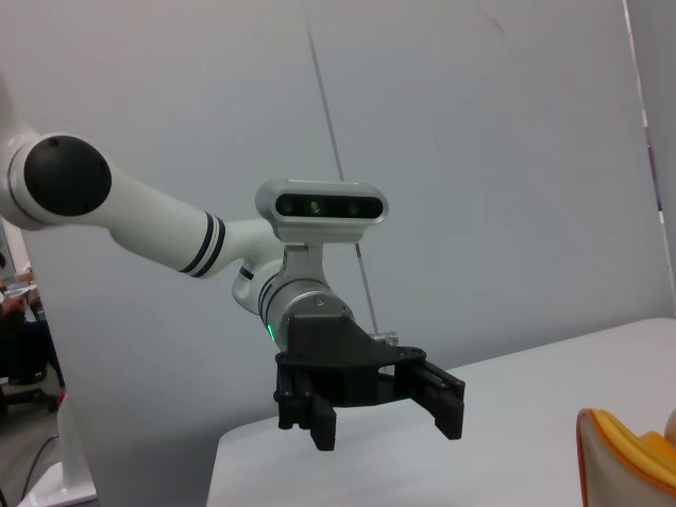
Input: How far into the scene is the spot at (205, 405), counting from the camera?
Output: 34.1 in.
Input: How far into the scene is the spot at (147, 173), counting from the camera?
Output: 33.4 in.
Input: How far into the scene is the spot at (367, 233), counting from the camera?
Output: 34.7 in.
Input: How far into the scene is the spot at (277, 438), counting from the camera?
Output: 29.1 in.
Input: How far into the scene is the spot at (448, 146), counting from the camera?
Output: 34.4 in.
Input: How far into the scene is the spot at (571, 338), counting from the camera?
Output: 33.9 in.
